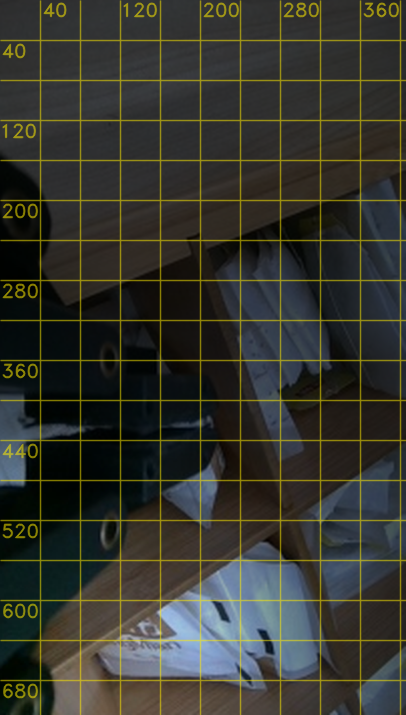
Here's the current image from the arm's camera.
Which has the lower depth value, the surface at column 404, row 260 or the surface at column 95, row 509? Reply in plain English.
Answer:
Between the surface at column 404, row 260 and the surface at column 95, row 509, the one that comes first in depth is the surface at column 95, row 509.
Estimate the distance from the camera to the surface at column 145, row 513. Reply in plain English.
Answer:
From the viewpoint of this photo, the surface at column 145, row 513 is 11.2 centimetres away.
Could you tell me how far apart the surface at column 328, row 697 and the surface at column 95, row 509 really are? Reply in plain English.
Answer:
Measured in 3D, the distance from the surface at column 328, row 697 to the surface at column 95, row 509 is 11.8 centimetres.
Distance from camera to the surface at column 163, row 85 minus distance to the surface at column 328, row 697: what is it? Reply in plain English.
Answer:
The front-to-back separation from the surface at column 328, row 697 back to the surface at column 163, row 85 is 3.3 centimetres.
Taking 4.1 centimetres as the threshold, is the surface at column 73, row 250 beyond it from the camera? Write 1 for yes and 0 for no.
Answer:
1
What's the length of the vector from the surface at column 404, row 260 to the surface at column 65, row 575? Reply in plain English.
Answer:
The Euclidean distance from the surface at column 404, row 260 to the surface at column 65, row 575 measures 11.2 centimetres.
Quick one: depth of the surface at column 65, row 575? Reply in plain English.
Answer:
The range from the camera to the surface at column 65, row 575 is 5.7 centimetres.
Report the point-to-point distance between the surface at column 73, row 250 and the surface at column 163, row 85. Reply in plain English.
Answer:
The actual distance between the surface at column 73, row 250 and the surface at column 163, row 85 is close to 10.9 centimetres.
